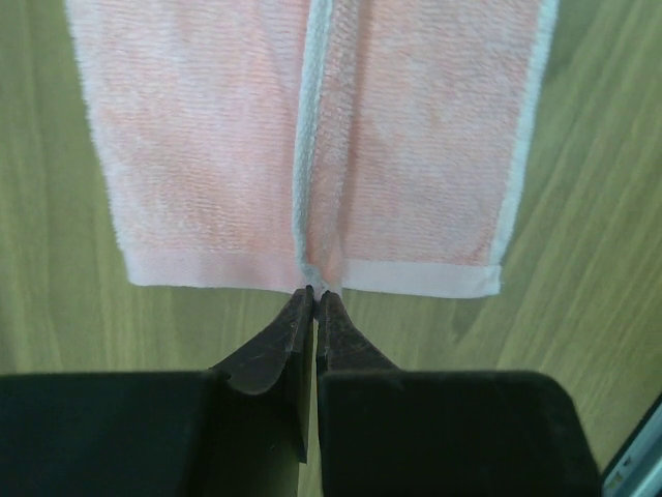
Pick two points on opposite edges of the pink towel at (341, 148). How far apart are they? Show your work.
Actual size ≈ 19.2 cm
Endpoints: (96, 148), (528, 148)
Size in the image = 528 - 96 = 432 px
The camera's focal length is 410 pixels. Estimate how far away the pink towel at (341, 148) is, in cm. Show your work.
Depth = focal length × actual size / size in the image = 410 × 19.2 / 432 = 18.2 cm
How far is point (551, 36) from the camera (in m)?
0.146
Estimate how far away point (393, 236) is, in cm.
18.6
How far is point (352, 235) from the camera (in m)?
0.190
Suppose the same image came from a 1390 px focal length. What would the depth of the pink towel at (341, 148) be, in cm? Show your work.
Depth = focal length × actual size / size in the image = 1390 × 19.2 / 432 = 61.8 cm
